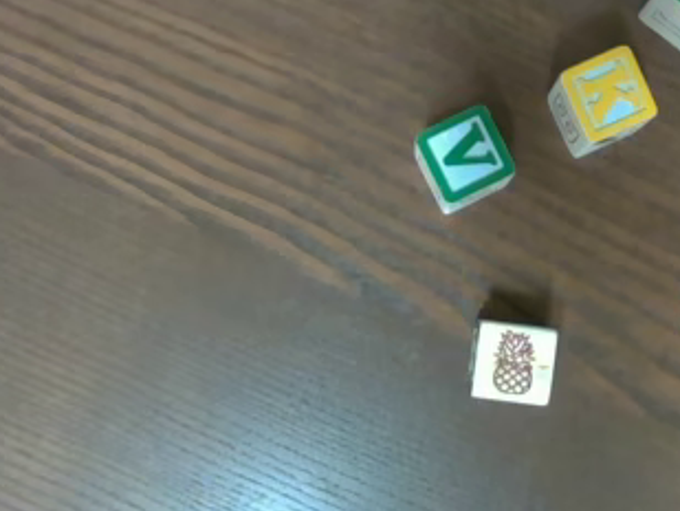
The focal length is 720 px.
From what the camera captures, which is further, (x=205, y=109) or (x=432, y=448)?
(x=205, y=109)

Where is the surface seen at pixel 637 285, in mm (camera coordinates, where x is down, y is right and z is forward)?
(12, 128, 293)

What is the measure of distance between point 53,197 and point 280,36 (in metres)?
0.118

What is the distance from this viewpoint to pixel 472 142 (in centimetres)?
27.5

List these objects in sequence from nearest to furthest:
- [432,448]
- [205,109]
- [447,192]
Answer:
[447,192]
[432,448]
[205,109]

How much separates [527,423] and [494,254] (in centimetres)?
7.4

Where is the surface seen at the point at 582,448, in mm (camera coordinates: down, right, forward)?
(82, 104, 291)

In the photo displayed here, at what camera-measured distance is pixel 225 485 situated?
306 millimetres

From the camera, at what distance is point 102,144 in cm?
32.3

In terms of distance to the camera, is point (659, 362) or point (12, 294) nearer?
point (659, 362)

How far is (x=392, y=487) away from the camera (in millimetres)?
298

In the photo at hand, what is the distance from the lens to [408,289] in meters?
0.304

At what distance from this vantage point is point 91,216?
32.1 centimetres

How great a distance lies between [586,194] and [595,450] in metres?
0.110

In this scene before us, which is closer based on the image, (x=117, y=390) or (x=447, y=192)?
(x=447, y=192)

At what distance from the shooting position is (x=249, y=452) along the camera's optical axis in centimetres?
30.6

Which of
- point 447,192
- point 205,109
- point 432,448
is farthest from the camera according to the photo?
point 205,109

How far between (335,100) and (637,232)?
0.141 m

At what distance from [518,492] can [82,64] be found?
26.0 centimetres

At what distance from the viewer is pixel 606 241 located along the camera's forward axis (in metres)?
0.296

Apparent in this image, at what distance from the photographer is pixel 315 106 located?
31.4cm

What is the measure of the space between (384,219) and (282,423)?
0.319 feet

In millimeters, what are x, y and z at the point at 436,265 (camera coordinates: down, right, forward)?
(4, 42, 303)
